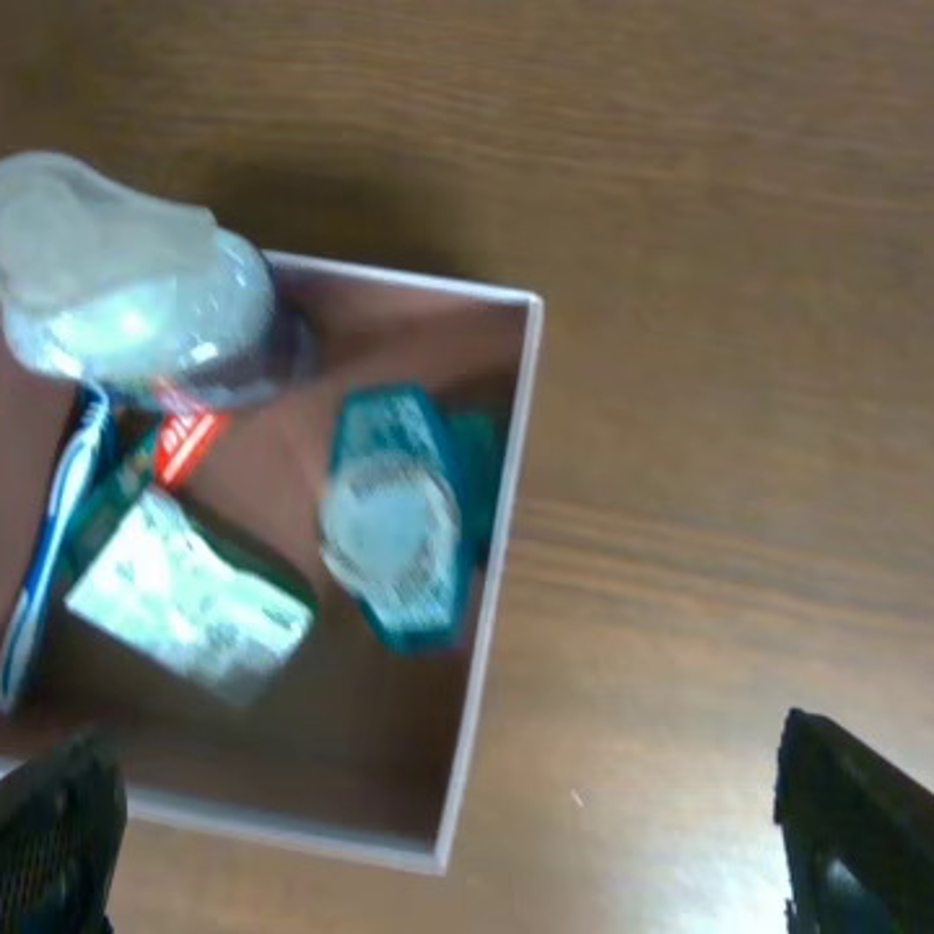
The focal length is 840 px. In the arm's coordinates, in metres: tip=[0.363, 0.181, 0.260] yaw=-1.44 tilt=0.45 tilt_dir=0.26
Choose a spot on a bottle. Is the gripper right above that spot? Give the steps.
Bottle: at (146, 312)
Where the gripper would land: (461, 556)
Offset right in the picture ~ -0.080 m
Offset up in the picture ~ 0.077 m
Picture right, in the arm's axes = (cos(yaw), sin(yaw)) = (cos(-1.44), sin(-1.44)) = (0.130, -0.991)
Picture up, in the arm's axes = (-sin(yaw), cos(yaw)) = (0.991, 0.130)
Move = offset right * picture right + offset up * picture up = -0.080 * (0.130, -0.991) + 0.077 * (0.991, 0.130) = (0.066, 0.089) m
Goal = tip + move = (0.363, 0.181) + (0.066, 0.089) = (0.429, 0.270) m
Distance to move = sqrt(0.066**2 + 0.089**2) = 0.111 m
Lined up (within 0.02 m)? 0.111 >= 0.02, so no
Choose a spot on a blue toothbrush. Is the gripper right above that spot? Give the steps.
Blue toothbrush: at (89, 444)
Where the gripper would land: (461, 556)
Offset right in the picture ~ -0.153 m
Offset up in the picture ~ 0.046 m
Picture right, in the arm's axes = (cos(yaw), sin(yaw)) = (cos(-1.44), sin(-1.44)) = (0.130, -0.991)
Picture up, in the arm's axes = (-sin(yaw), cos(yaw)) = (0.991, 0.130)
Move = offset right * picture right + offset up * picture up = -0.153 * (0.130, -0.991) + 0.046 * (0.991, 0.130) = (0.026, 0.158) m
Goal = tip + move = (0.363, 0.181) + (0.026, 0.158) = (0.389, 0.339) m
Distance to move = sqrt(0.026**2 + 0.158**2) = 0.160 m
Lined up (within 0.02 m)? 0.160 >= 0.02, so no
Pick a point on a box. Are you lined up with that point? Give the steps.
Box: at (325, 774)
Where the gripper would land: (461, 556)
Offset right in the picture ~ -0.055 m
Offset up in the picture ~ -0.090 m
Picture right, in the arm's axes = (cos(yaw), sin(yaw)) = (cos(-1.44), sin(-1.44)) = (0.130, -0.991)
Picture up, in the arm's axes = (-sin(yaw), cos(yaw)) = (0.991, 0.130)
Move = offset right * picture right + offset up * picture up = -0.055 * (0.130, -0.991) + (-0.090) * (0.991, 0.130) = (-0.096, 0.043) m
Goal = tip + move = (0.363, 0.181) + (-0.096, 0.043) = (0.267, 0.224) m
Distance to move = sqrt((-0.096)**2 + 0.043**2) = 0.105 m
Lined up (within 0.02 m)? 0.105 >= 0.02, so no
